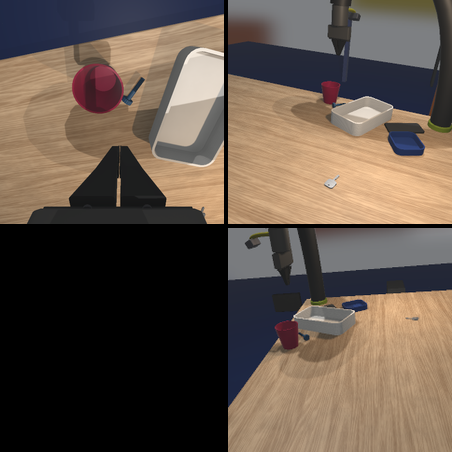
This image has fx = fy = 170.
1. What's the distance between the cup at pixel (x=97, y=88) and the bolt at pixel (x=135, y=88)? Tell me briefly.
Close to 8.2 cm.
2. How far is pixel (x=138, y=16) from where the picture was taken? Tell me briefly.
Roughly 98.0 cm from the viewpoint.
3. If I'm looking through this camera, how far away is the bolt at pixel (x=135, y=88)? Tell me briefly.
Estimated at 34.9 cm.
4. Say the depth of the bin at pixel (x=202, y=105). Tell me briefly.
About 36.8 cm.
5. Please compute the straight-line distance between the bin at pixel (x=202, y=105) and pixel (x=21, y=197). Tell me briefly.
About 56.1 cm.
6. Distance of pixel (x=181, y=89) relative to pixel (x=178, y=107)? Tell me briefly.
About 4.1 cm apart.
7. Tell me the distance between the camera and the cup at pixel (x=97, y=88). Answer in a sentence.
Its depth is about 36.6 cm.
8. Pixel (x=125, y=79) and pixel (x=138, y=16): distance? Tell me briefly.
approx 80.0 cm
